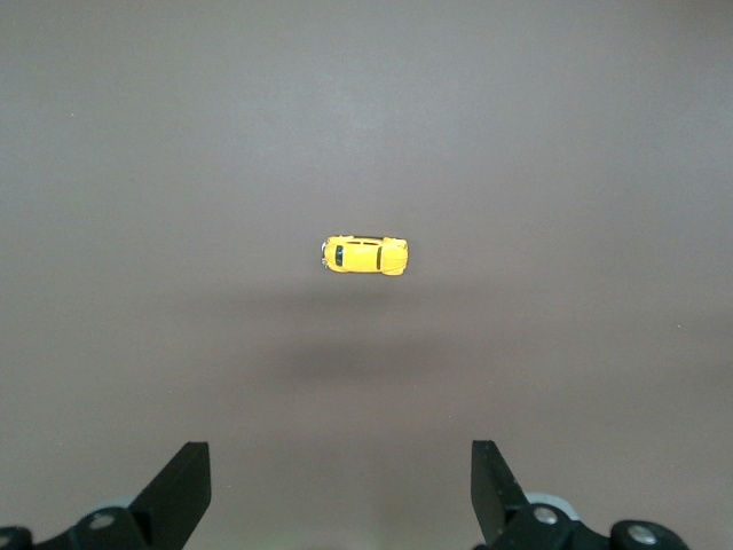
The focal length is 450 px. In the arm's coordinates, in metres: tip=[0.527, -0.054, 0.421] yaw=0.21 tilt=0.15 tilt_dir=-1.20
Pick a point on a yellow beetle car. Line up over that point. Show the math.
Yellow beetle car: pixel (345, 252)
Going straight down, the gripper lands at: (353, 255)
Gap right in the image ~ -0.011 m
Gap up in the image ~ 0.004 m
Image right, in the arm's axes = (cos(yaw), sin(yaw)) = (cos(0.21), sin(0.21)) = (0.978, 0.208)
Image up, in the arm's axes = (-sin(yaw), cos(yaw)) = (-0.208, 0.978)
Move = gap right * image right + gap up * image up = -0.011 * (0.978, 0.208) + 0.004 * (-0.208, 0.978) = (-0.012, 0.002) m
Goal = tip + move = (0.527, -0.054) + (-0.012, 0.002) = (0.515, -0.052) m
Length of the move = sqrt((-0.012)**2 + 0.002**2) = 0.012 m
Lined up to begin with (within 0.02 m)? 0.012 < 0.02, so yes
